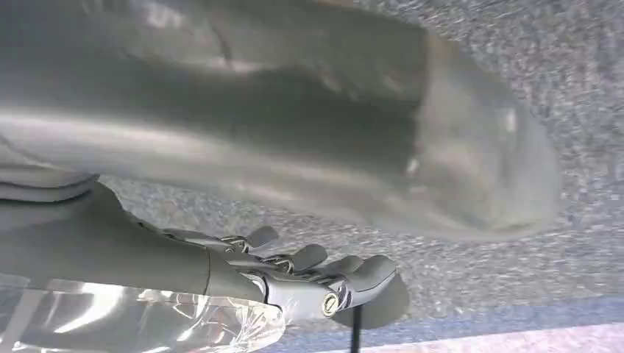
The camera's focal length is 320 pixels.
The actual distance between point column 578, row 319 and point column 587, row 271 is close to 0.121 m.
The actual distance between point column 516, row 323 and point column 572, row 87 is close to 0.475 m.
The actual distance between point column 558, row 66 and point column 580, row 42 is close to 0.046 m.
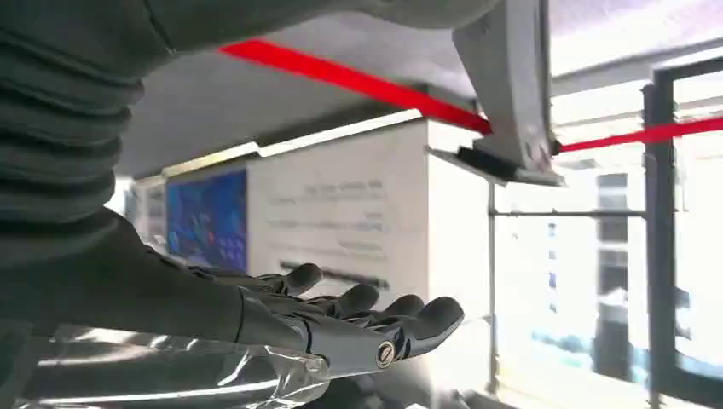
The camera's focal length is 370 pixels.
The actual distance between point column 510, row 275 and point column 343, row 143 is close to 2.232 m.
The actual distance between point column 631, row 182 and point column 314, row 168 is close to 3.127 m.
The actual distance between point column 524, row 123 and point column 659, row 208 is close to 2.381 m.
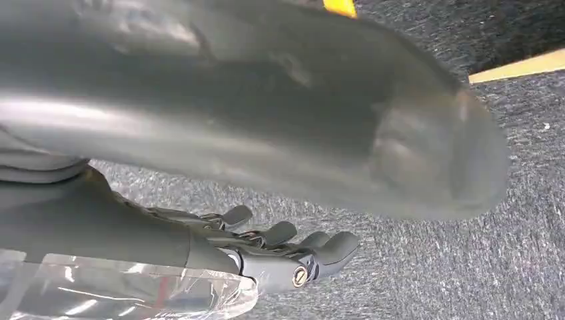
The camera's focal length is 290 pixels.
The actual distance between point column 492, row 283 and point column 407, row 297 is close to 0.194 m.
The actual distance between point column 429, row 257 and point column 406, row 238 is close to 0.068 m.
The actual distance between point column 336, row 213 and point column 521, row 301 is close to 0.445 m.
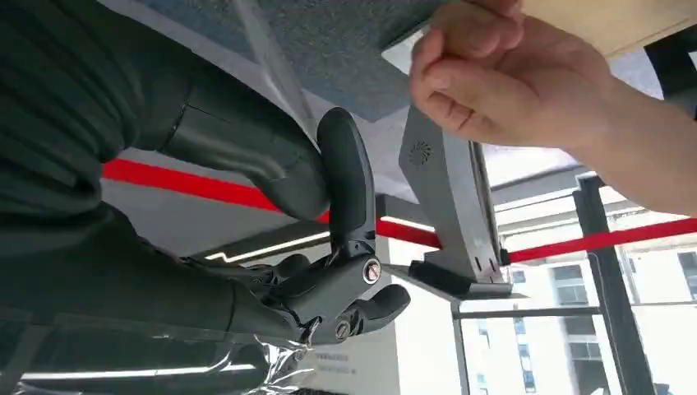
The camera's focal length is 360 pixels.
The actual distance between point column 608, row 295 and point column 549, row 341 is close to 0.716 m.
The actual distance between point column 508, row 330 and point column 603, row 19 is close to 3.552 m.
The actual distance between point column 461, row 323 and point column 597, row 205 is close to 1.719 m.
